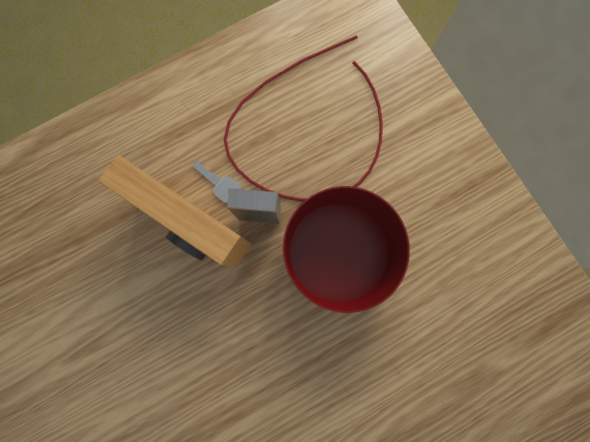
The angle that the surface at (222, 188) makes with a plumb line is 90°.
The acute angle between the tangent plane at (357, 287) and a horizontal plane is 0°.
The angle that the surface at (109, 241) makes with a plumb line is 90°.
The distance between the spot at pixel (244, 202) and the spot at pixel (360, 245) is 13 centimeters.
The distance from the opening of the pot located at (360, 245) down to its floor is 5 centimeters.
